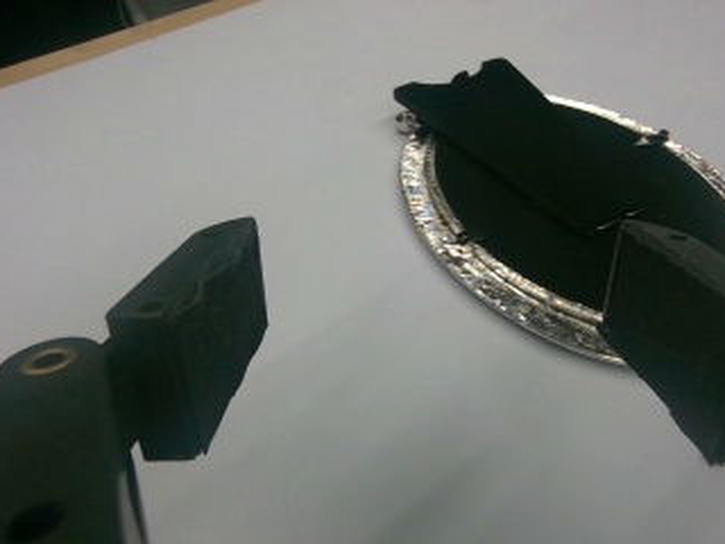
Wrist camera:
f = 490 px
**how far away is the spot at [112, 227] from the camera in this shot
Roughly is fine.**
~9 in.

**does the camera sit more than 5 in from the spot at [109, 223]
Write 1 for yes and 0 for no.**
1

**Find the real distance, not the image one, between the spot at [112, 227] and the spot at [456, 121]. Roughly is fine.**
~6 in.

